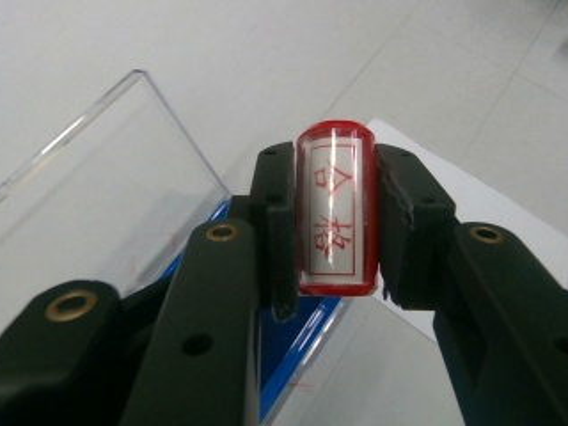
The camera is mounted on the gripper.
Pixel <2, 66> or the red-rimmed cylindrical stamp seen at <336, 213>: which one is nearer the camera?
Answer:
red-rimmed cylindrical stamp seen at <336, 213>
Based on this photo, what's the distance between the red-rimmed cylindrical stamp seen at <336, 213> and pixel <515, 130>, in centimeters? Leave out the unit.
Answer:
22.0
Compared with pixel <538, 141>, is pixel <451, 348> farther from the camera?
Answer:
Nope
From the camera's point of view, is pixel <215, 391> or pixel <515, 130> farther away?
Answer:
pixel <515, 130>
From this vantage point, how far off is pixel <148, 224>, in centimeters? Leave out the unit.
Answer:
22.9
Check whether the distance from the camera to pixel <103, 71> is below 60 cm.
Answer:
Yep
